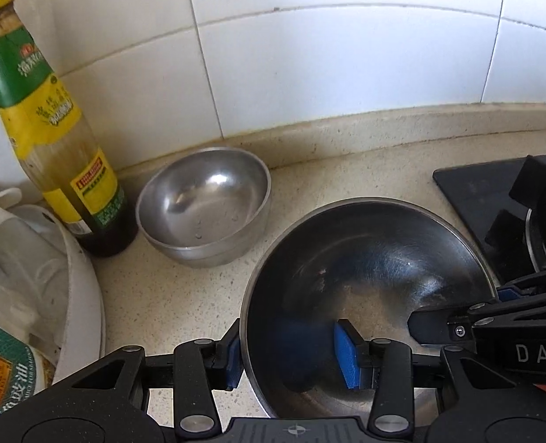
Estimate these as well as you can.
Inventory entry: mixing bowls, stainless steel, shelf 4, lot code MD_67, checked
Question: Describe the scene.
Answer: A black gripper reaches over a kitchen counter and is at a large metal bowl. A smaller metal bowl and a bottle with yellow and green labels stand behind it, against a white tiled wall. Part of a black appliance or panel shows on the right.

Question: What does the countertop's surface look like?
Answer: It is beige with fine dark speckles.

Question: The point near [77, 270] or the sauce bottle near [46, 129], farther from camera?
Answer: the point near [77, 270]

Question: Report the depth value at pixel [61, 359].
Answer: 17.5cm

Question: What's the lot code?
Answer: MD_67

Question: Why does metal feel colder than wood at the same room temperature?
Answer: Metal conducts heat away from your skin faster than wood does.

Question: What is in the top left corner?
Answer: A bottle with yellow and green labels

